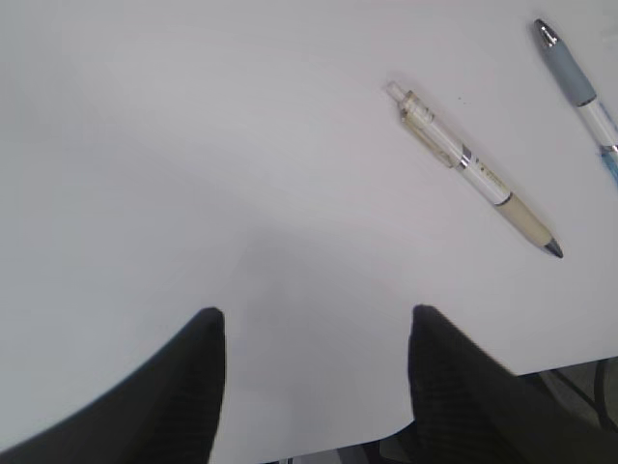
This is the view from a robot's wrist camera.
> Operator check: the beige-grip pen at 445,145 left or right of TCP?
Right for the beige-grip pen at 445,145.
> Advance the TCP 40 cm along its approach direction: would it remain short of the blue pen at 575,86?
no
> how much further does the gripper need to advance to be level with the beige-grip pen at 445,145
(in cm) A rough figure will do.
Looks like 16 cm.
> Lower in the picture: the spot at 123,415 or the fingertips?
The spot at 123,415 is lower in the picture.
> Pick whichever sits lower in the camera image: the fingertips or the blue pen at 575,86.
In the camera image, the fingertips appear lower than the blue pen at 575,86.
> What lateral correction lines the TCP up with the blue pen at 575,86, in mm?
Maybe 151 mm to the right.
